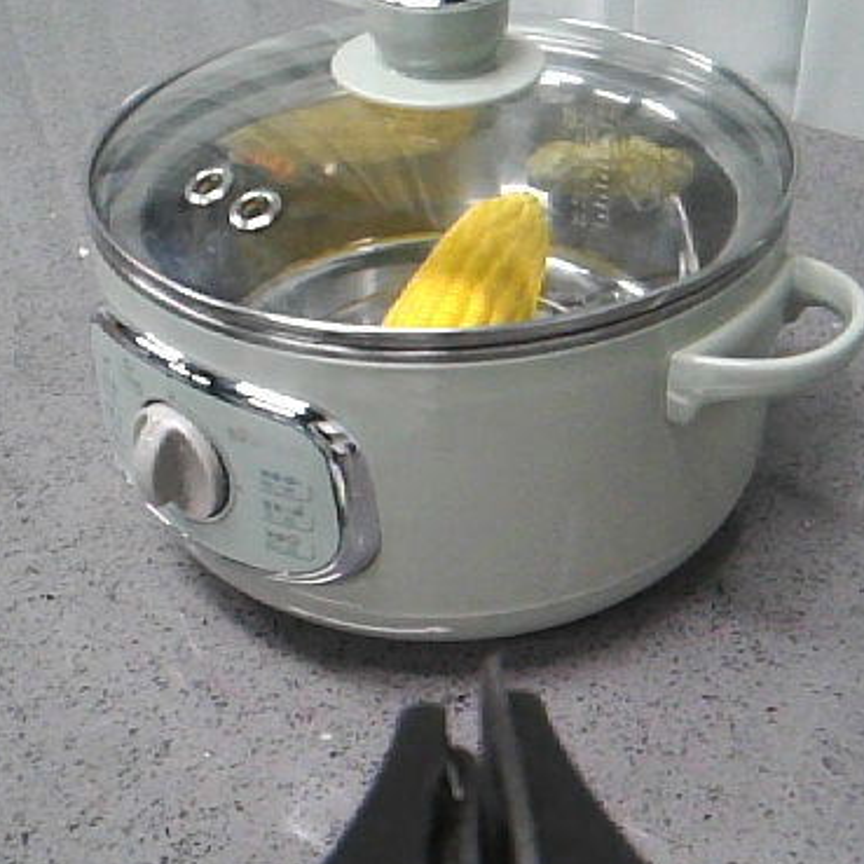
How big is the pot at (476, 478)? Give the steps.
Actual span: about 24.3 cm
Opposite edges: (130, 477), (788, 133)
Span in the image = sqrt((788 - 130)^2 + (477 - 133)^2) = 742 px
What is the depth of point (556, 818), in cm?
8.8
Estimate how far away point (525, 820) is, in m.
0.088
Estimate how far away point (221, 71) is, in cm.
45.0
